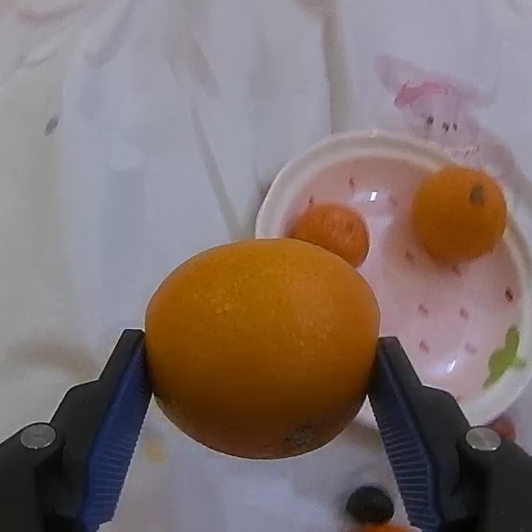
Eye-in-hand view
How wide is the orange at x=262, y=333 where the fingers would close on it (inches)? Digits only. 2.1
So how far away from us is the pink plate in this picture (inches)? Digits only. 11.2
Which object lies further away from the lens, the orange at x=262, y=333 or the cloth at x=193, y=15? cloth
